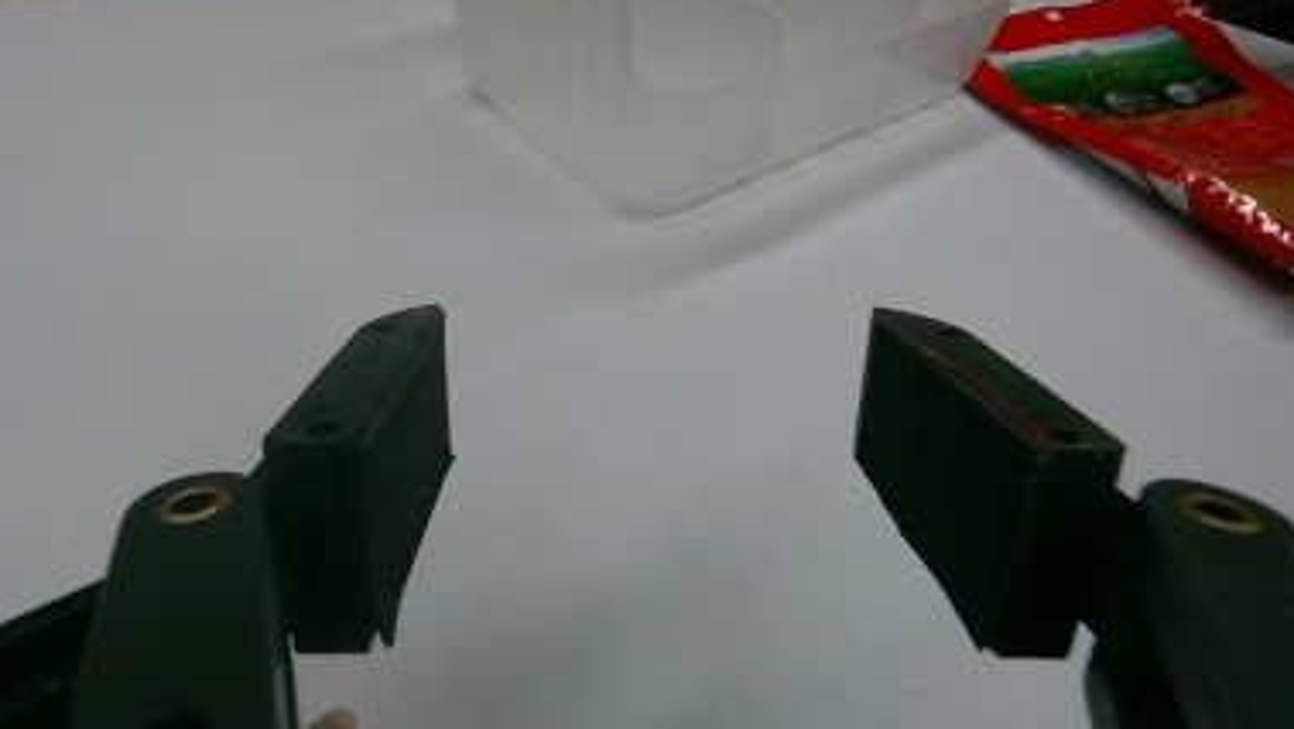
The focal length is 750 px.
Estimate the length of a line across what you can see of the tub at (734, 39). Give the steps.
True span ≈ 23.3 cm
Edges: (463, 61), (980, 61)
Apparent span = 980 − 463 = 517 px
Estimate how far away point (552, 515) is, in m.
0.180
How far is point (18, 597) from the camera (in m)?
0.157
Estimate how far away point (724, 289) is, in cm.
24.4
